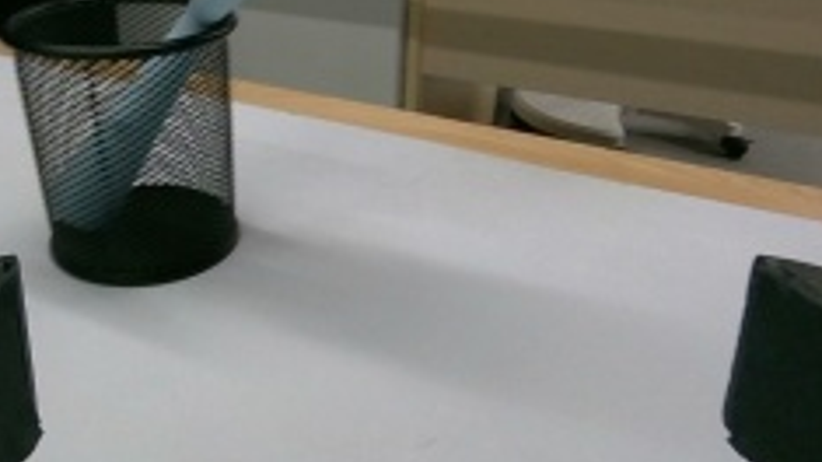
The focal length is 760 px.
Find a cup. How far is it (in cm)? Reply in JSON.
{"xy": [124, 85], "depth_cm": 27.0}
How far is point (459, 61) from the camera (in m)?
1.498
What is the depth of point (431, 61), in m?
1.527
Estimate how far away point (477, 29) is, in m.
1.449
